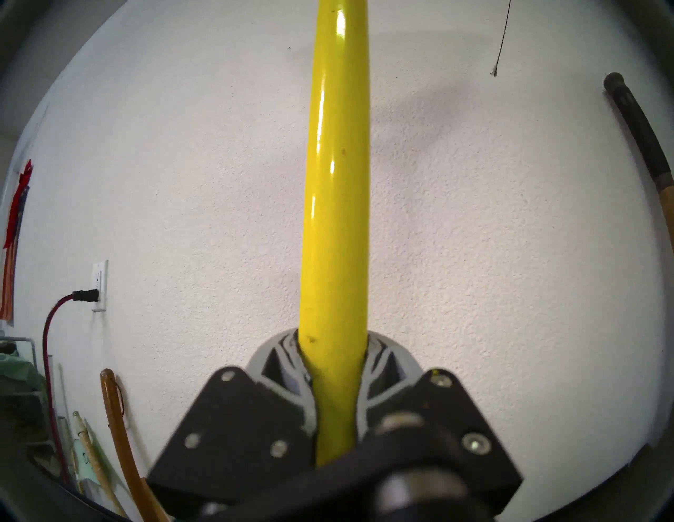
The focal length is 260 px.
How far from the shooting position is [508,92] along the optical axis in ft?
0.985

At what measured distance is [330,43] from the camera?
0.103 m

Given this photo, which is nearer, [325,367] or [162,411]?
[325,367]

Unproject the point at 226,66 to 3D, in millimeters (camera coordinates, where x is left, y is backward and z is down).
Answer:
(226, -484, -400)

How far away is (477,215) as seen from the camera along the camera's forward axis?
0.961 ft

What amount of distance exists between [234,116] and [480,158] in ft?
1.351

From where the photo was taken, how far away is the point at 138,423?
40.9cm

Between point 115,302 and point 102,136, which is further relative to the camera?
point 102,136

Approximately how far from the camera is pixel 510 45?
0.307 m

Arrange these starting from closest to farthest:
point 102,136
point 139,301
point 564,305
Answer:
1. point 564,305
2. point 139,301
3. point 102,136

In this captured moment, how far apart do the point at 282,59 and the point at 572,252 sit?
1.789 feet

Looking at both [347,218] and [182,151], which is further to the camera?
[182,151]

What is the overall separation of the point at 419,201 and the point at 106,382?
63.6cm

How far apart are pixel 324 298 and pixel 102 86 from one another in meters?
1.273

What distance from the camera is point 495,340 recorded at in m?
0.266

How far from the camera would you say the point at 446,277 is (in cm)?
29.4

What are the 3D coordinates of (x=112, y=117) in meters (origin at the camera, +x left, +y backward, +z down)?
(0.663, -0.632, -0.416)

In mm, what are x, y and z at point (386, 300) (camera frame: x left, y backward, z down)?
(-65, -310, 54)

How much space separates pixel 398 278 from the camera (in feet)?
1.018

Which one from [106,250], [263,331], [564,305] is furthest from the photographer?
[106,250]

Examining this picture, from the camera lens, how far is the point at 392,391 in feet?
0.237

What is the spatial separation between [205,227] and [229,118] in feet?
0.694

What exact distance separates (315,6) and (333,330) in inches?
25.14
